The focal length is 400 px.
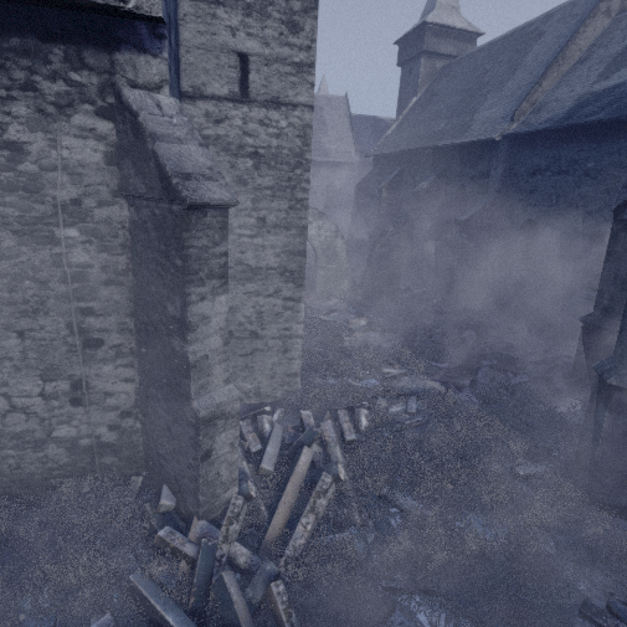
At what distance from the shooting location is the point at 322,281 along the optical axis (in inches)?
706

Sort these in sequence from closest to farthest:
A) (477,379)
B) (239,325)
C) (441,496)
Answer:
(441,496) → (239,325) → (477,379)

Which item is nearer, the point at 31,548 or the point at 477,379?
the point at 31,548

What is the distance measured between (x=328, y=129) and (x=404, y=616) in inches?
1433

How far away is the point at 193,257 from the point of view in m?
4.54

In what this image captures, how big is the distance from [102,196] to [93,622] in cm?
507

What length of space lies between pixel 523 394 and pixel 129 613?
9069 millimetres

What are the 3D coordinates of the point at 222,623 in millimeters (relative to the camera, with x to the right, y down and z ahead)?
(-1045, 3556, 4828)

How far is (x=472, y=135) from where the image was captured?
16.6m

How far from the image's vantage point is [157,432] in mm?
6028

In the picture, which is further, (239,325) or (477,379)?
(477,379)

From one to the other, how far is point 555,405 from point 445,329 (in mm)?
4411

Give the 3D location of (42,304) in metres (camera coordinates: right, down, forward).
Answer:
(-3.72, -0.13, 5.47)

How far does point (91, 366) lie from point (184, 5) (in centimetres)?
629

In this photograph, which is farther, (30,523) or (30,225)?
(30,523)

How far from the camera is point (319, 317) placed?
15.2 m

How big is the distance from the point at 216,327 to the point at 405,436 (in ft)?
15.9

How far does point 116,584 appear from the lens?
5.14 metres

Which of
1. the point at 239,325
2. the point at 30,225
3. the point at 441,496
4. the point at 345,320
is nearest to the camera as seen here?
the point at 30,225

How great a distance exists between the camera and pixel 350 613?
15.7 ft

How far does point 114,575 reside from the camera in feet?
17.3

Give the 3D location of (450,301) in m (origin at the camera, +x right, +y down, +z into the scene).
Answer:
(5.73, -0.57, 16.66)

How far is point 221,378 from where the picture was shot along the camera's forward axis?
5.37m
